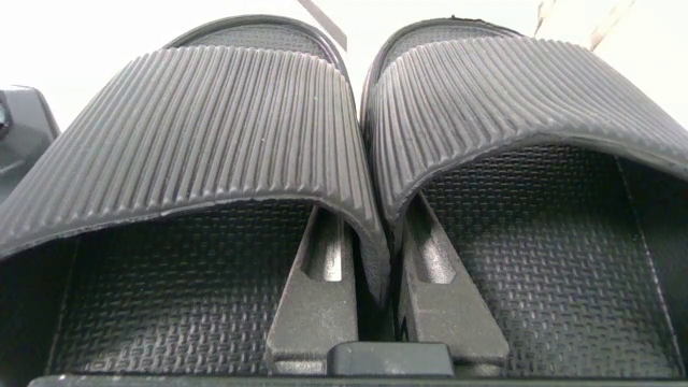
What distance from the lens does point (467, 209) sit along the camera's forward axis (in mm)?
122

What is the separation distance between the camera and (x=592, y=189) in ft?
0.428

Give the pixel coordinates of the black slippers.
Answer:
(204, 128)
